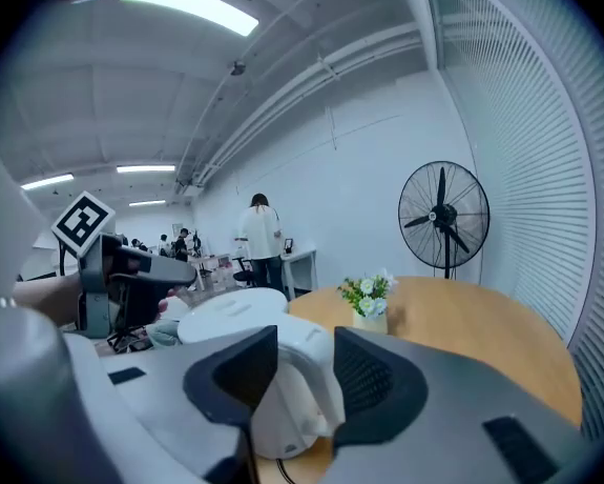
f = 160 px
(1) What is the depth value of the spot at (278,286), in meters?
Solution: 1.82
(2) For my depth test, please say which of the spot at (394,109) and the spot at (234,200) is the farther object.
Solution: spot at (234,200)
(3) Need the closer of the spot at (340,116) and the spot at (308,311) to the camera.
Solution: spot at (308,311)
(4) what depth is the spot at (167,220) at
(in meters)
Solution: 4.46
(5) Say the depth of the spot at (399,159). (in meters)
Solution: 1.32
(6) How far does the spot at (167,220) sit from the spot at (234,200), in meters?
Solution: 3.17
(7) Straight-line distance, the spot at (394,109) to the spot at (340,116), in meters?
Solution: 0.65
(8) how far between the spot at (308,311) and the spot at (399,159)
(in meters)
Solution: 1.62
